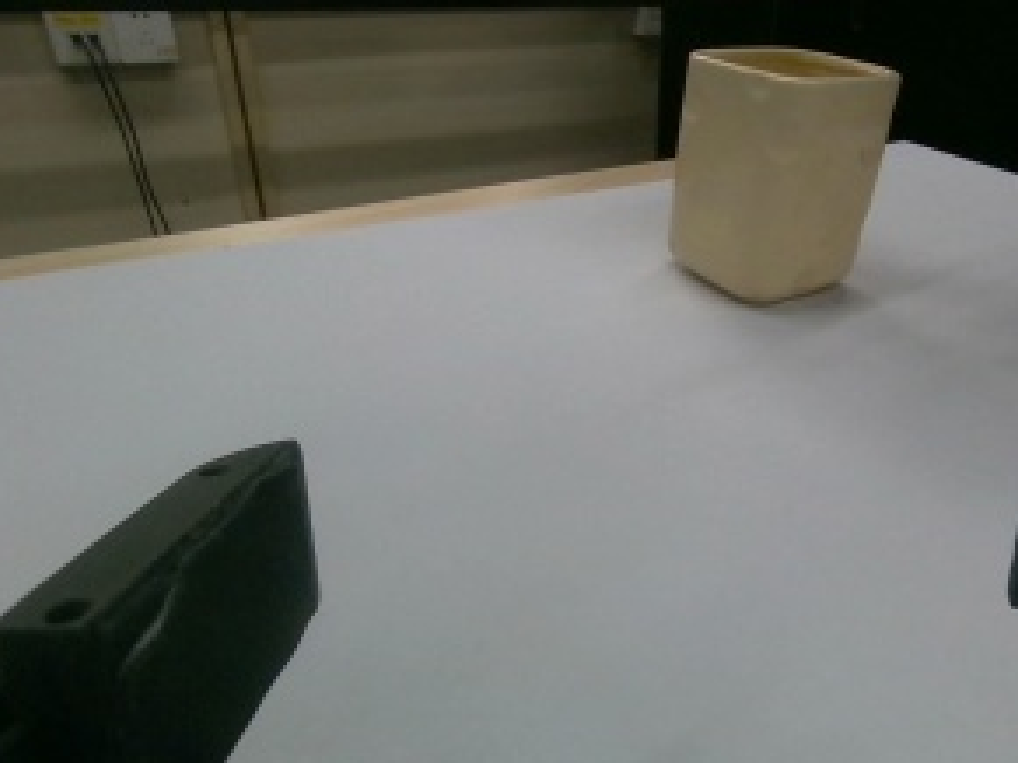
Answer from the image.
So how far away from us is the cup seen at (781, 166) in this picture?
34.1 centimeters
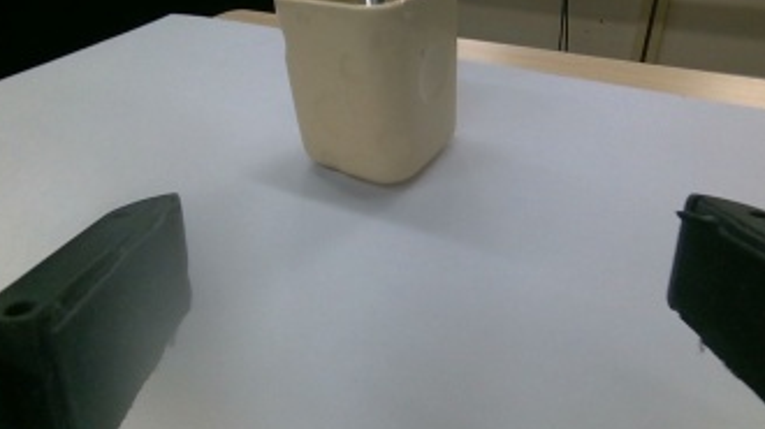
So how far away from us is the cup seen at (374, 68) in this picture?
25.1 centimeters
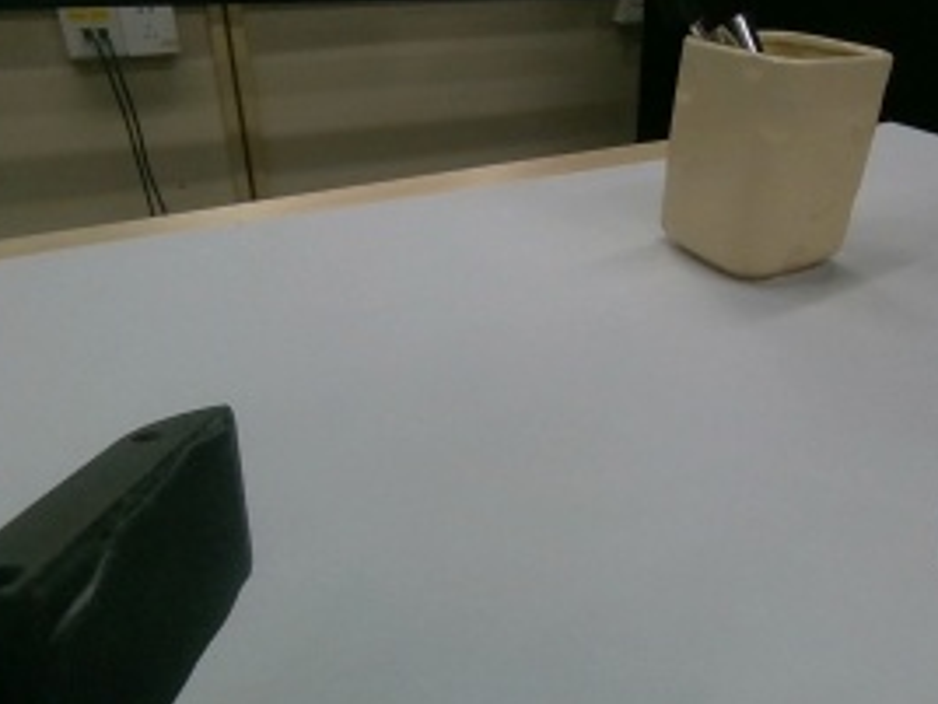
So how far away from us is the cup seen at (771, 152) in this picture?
35.3 centimeters
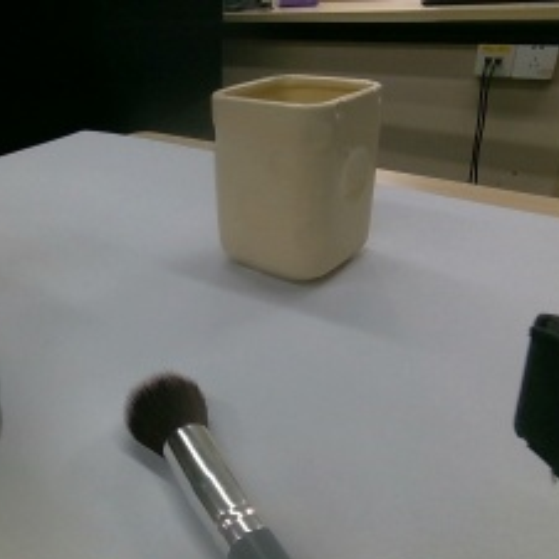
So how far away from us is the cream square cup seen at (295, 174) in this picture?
29.3 centimeters
